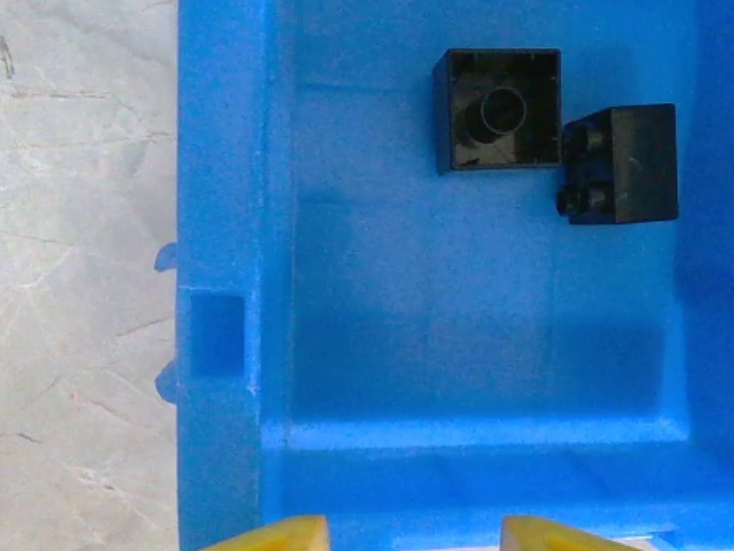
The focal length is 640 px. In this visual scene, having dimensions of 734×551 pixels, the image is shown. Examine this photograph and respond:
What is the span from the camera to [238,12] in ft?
0.34

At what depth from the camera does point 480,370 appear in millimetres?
198

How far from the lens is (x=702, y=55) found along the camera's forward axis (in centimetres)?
19.7

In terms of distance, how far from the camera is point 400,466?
182 millimetres

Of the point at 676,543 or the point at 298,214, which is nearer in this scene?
the point at 676,543

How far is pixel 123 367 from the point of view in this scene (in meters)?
0.19

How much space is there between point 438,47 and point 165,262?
0.10 metres

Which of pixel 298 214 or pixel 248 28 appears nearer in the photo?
pixel 248 28

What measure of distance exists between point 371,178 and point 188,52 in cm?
9.5

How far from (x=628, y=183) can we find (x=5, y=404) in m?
0.19

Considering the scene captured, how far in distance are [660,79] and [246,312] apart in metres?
0.16

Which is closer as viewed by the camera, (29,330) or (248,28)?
(248,28)

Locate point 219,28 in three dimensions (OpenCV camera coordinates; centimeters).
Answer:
(-2.3, -3.9, 10.3)

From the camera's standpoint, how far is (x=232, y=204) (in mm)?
105

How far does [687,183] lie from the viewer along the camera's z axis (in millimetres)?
202

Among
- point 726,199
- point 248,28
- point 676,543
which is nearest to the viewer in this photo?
point 248,28

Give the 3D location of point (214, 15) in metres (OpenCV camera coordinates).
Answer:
(-0.024, -0.040, 0.103)

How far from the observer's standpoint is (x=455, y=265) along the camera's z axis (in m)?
0.20

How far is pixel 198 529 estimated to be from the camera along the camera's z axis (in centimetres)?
10.9

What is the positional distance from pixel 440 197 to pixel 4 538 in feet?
0.55

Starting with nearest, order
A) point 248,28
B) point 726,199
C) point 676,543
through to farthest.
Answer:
point 248,28
point 676,543
point 726,199

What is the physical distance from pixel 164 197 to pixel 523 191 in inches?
4.25

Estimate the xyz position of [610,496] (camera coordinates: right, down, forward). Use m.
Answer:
(0.064, 0.058, 0.159)
